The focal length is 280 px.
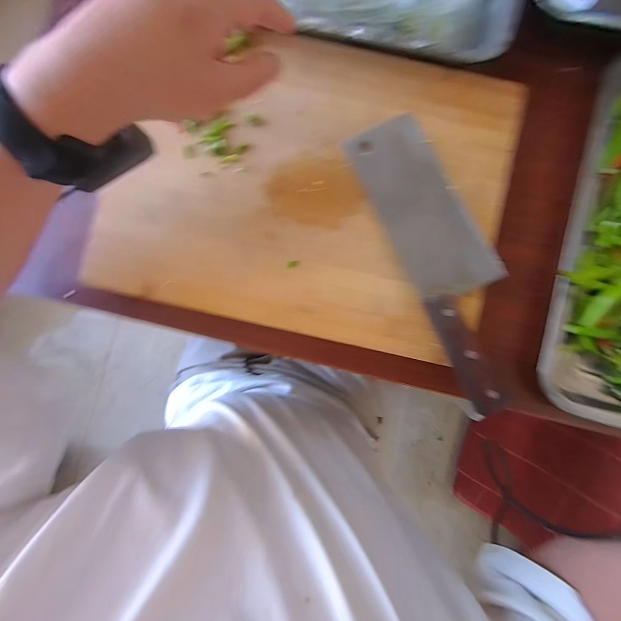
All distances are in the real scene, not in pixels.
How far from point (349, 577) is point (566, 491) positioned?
109.4 cm

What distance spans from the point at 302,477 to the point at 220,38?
0.347 m

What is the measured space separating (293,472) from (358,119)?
0.362m

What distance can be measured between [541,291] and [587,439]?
39.91 inches

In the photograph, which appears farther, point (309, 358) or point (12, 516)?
point (309, 358)

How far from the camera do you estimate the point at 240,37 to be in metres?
0.276

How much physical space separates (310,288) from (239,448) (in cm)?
17.1

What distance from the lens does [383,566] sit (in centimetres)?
21.2

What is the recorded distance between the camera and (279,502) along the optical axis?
0.742 feet

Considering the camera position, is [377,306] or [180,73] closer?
[180,73]

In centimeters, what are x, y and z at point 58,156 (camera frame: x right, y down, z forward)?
(-15.7, -9.6, 17.5)

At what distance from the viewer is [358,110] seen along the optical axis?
0.981ft

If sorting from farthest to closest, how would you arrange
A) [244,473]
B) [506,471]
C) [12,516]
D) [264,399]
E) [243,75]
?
[506,471]
[264,399]
[244,473]
[243,75]
[12,516]

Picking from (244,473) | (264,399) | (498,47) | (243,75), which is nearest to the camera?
(243,75)

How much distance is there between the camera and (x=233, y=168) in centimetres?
28.9

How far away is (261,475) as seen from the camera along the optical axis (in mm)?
248

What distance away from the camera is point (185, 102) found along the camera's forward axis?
200 millimetres

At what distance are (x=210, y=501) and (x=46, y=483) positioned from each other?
0.410 feet

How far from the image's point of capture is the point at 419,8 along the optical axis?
0.887 feet

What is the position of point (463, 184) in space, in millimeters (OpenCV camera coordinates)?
(151, -124, 279)

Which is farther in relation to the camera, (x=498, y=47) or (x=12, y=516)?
(x=498, y=47)

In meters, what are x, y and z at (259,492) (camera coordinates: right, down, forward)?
(-0.041, 0.148, 0.229)

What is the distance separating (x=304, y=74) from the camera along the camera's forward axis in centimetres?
29.3
